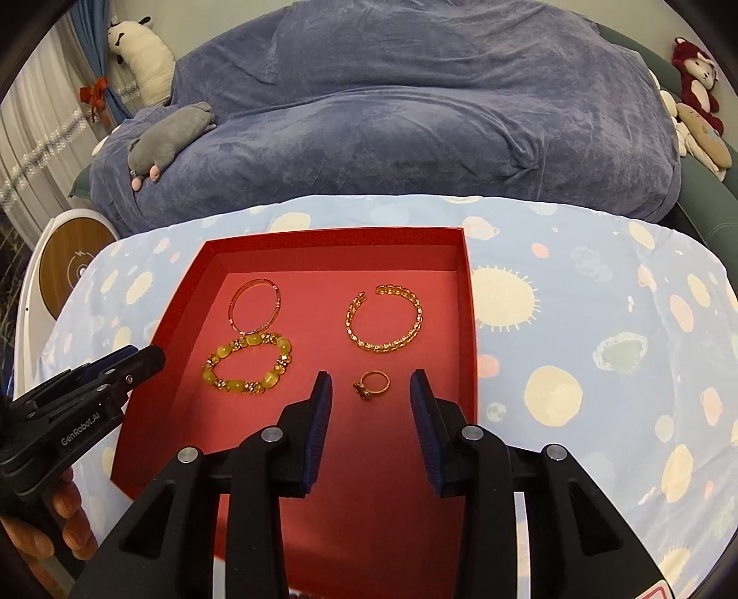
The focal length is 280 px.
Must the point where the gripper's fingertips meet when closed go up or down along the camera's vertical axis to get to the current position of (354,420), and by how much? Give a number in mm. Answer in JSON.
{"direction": "down", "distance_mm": 37}

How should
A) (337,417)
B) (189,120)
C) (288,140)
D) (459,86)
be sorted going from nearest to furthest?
(337,417)
(288,140)
(459,86)
(189,120)

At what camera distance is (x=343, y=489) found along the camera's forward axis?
6.06 inches

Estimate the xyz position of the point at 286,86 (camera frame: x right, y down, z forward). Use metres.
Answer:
(-0.332, -0.885, 0.840)

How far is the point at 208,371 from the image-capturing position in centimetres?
21.1

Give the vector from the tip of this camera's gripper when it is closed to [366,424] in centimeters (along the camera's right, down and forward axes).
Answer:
(-0.4, 3.8, 4.8)

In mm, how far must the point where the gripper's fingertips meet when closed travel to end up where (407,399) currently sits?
63

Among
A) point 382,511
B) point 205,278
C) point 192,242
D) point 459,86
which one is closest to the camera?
point 382,511

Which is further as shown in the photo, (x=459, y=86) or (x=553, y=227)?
(x=459, y=86)

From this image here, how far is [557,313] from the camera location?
0.199 metres

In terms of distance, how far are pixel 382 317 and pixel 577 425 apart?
17.1 centimetres

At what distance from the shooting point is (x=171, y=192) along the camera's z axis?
29.13 inches

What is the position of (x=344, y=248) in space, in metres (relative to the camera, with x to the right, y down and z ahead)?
(-0.021, -0.052, 0.233)

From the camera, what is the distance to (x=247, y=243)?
9.48 inches

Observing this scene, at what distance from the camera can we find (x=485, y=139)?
0.569 metres

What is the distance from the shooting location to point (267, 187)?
717 millimetres

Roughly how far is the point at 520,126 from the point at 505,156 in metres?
0.105

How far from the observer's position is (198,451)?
0.063 meters

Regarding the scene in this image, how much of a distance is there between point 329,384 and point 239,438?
125mm

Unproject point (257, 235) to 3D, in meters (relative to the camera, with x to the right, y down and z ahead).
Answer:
(-0.100, -0.066, 0.233)

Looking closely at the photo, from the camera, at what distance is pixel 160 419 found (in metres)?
0.183

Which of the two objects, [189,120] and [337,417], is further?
[189,120]

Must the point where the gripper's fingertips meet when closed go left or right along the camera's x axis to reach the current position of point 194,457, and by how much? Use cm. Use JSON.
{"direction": "left", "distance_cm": 5.0}

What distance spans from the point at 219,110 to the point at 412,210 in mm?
1281

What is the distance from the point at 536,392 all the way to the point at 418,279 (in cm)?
13.0

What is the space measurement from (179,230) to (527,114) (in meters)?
0.870

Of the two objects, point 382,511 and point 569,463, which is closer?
point 569,463
